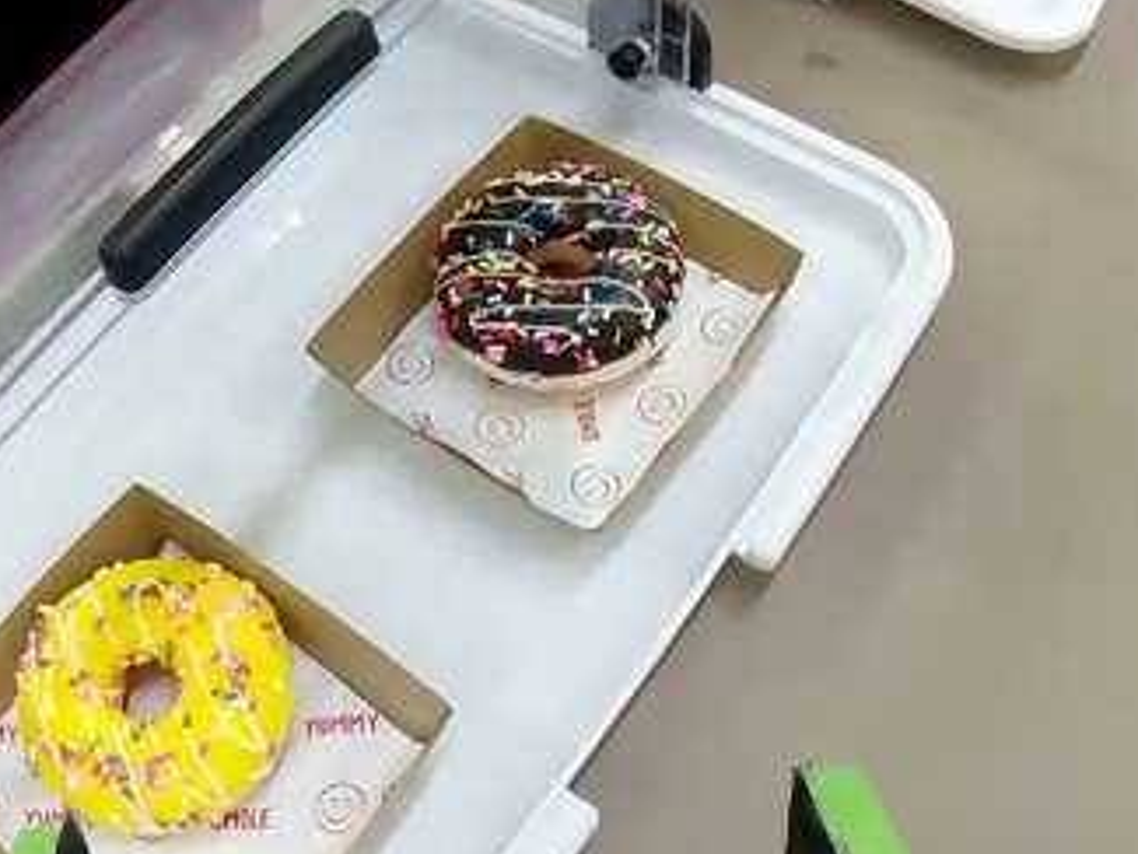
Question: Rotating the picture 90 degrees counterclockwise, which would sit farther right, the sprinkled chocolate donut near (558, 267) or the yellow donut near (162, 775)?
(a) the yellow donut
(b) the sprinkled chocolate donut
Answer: a

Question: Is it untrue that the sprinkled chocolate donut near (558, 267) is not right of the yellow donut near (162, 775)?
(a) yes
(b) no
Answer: a

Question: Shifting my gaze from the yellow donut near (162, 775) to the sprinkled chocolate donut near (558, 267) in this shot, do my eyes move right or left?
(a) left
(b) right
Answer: b

